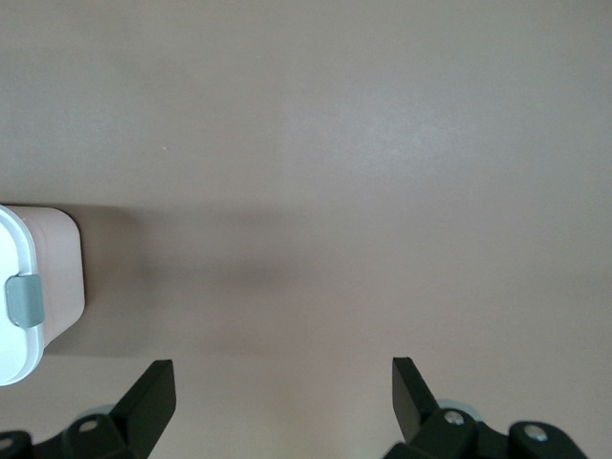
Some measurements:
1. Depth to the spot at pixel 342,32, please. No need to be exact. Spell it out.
Fifty-two centimetres.
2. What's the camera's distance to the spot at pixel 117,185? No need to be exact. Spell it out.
Fifty-seven centimetres.
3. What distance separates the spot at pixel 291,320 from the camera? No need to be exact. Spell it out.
Sixty centimetres.
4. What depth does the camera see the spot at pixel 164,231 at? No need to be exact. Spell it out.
Fifty-eight centimetres.
